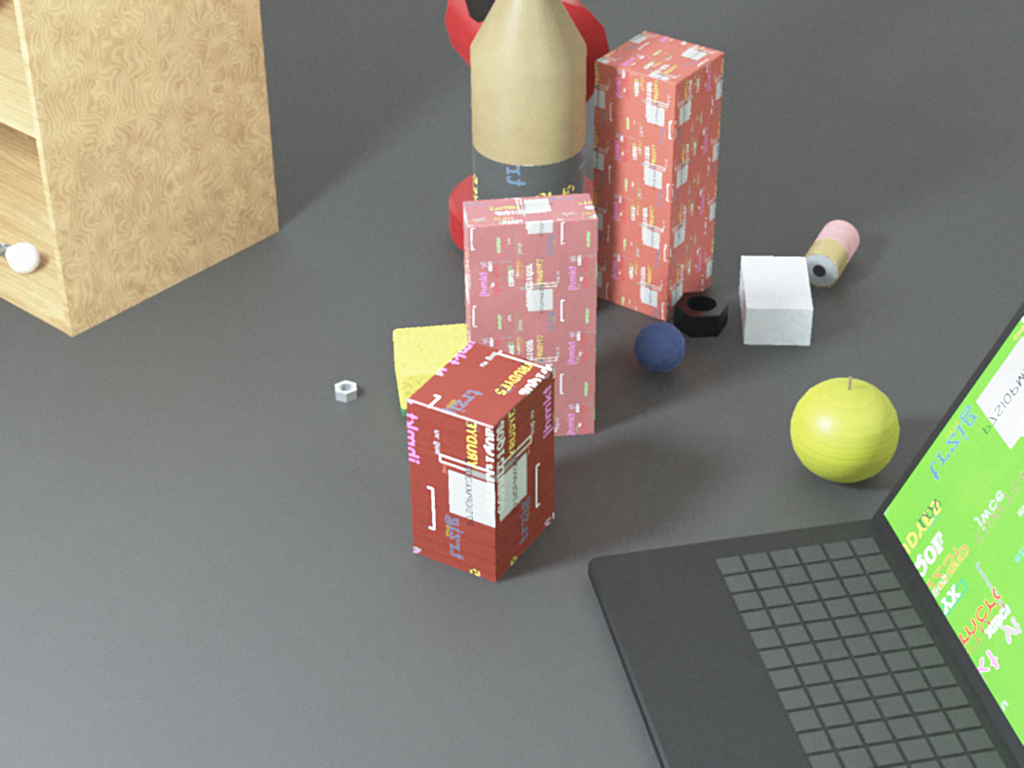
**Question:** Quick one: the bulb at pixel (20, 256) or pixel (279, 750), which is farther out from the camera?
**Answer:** the bulb at pixel (20, 256)

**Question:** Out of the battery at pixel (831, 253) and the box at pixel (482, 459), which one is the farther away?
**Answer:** the battery

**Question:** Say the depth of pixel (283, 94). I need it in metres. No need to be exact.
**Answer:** 2.0 meters

